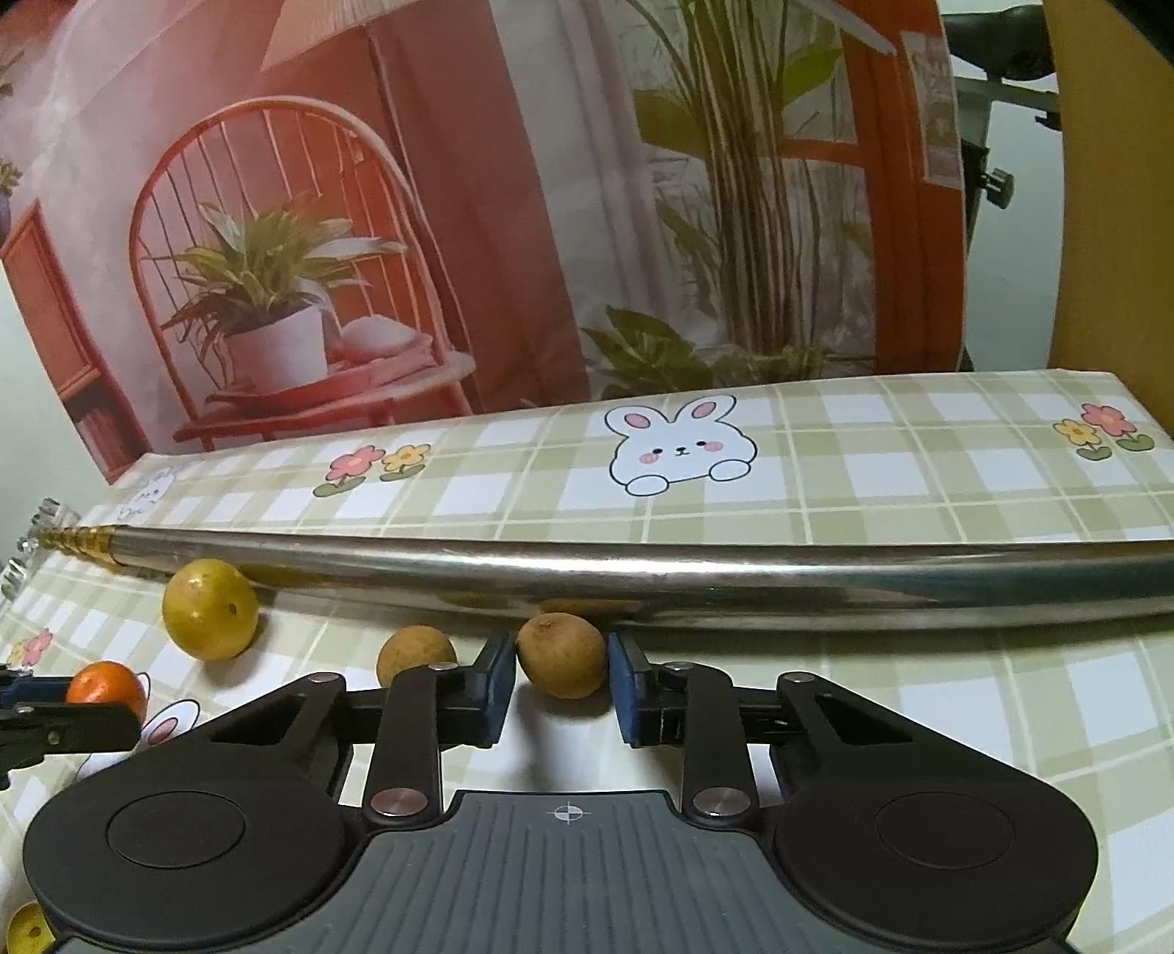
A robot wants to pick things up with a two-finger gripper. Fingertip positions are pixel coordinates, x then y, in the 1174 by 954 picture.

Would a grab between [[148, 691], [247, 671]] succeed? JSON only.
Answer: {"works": false, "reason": "misses"}

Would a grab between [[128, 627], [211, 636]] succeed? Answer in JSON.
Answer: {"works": false, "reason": "finger_hits_object"}

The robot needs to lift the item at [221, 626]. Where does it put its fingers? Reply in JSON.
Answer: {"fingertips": [[172, 672], [271, 579]]}

